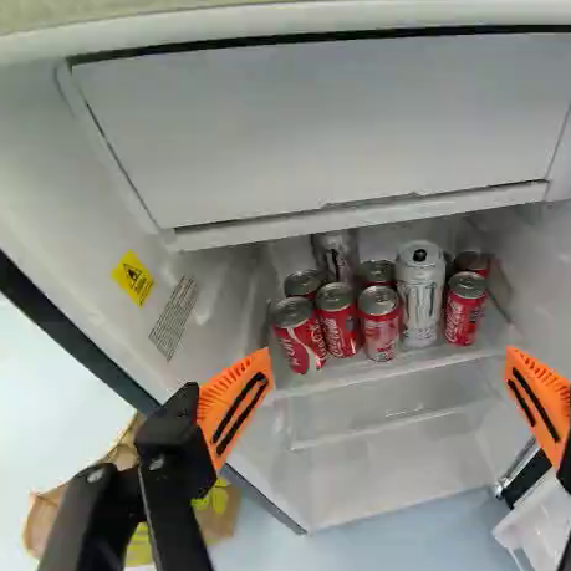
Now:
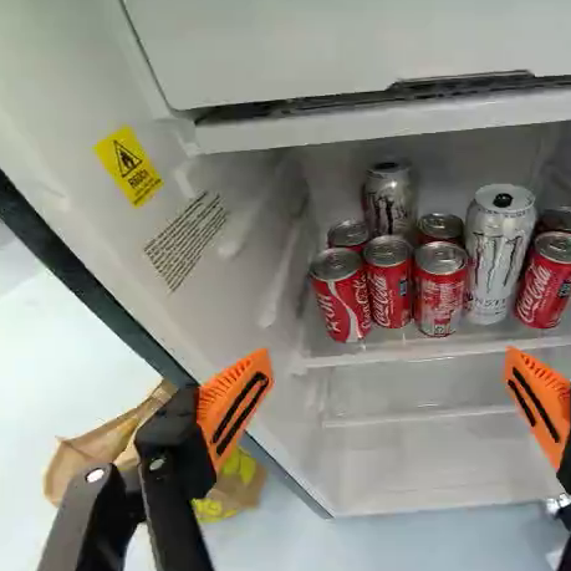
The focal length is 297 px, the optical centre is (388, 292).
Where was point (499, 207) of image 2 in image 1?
[417, 261]
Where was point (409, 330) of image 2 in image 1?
[360, 357]
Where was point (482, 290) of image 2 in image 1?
[413, 321]
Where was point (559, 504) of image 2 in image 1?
[502, 486]
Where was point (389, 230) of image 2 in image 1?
[337, 276]
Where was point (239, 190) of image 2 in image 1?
[207, 264]
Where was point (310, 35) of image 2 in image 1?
[264, 182]
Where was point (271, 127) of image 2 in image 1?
[234, 230]
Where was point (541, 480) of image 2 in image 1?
[487, 468]
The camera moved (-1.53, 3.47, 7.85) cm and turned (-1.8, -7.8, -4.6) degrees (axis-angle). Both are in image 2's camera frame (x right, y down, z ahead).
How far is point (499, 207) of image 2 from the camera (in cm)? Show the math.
Match in image 1: (417, 261)
Lens distortion: small
Corrected for the turn = (417, 261) rotated by (1.8, 7.8, 4.6) degrees = (462, 255)
Shift in y = 255 − 207 = 48 px
Pixels from centre = 255 − 292 = -37 px
Depth = (focal length × move down − pixels from centre × move ahead) / shift = (297 × 3.47 − (-37) × 7.85) / 48 = (1030.59 − (-290.45)) / 48 = 1321.04 / 48 = 27.5 cm
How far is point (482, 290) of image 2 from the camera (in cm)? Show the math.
Match in image 1: (413, 321)
Lens distortion: small
Corrected for the turn = (413, 321) rotated by (1.8, 7.8, 4.6) degrees = (452, 316)
Shift in x = 452 − 482 = -30 px
Pixels from centre = 452 − 388 = 64 px
Depth = (focal length × move right − pixels from centre × move ahead) / shift = (297 × (-1.53) − 64 × 7.85) / (-30) = (-454.41 − 502.4) / (-30) = -956.81 / (-30) = 31.9 cm
